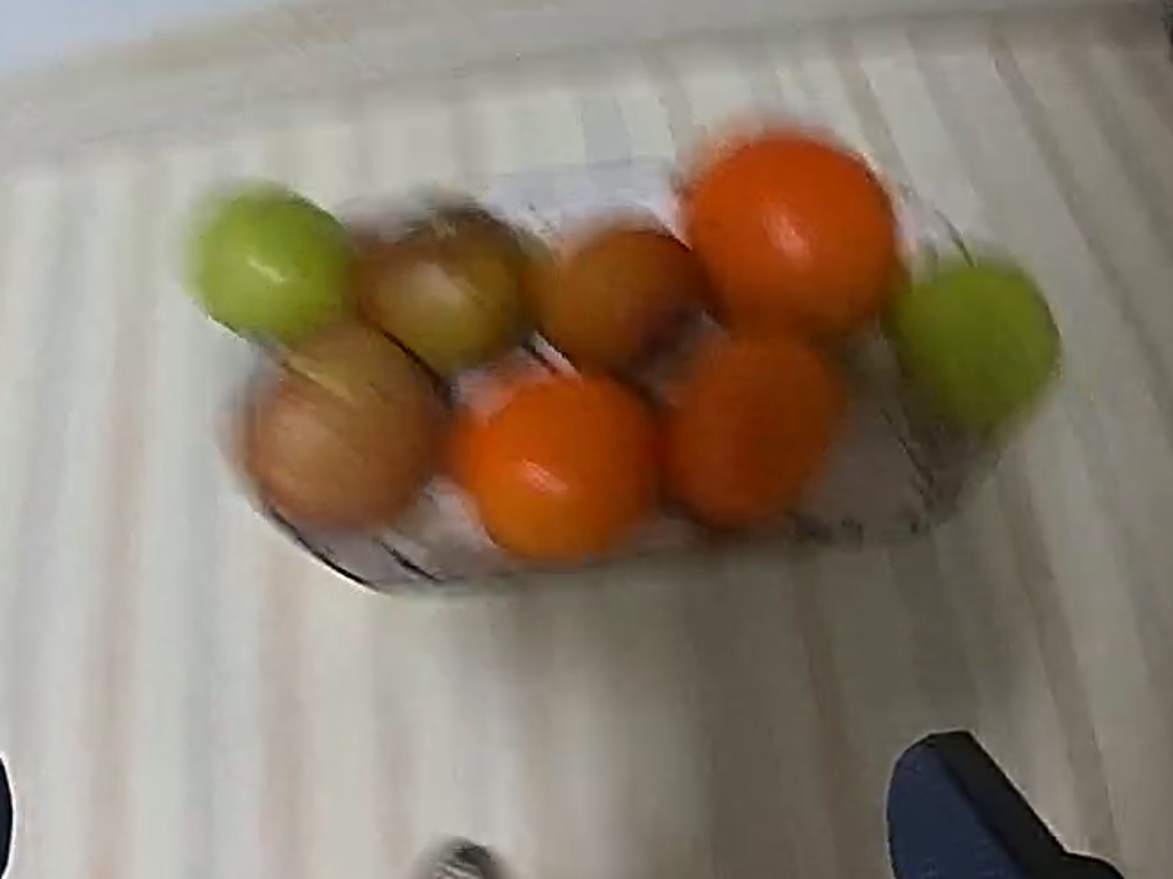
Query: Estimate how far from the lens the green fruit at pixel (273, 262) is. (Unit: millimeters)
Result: 349
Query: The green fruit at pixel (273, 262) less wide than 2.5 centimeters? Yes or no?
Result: no
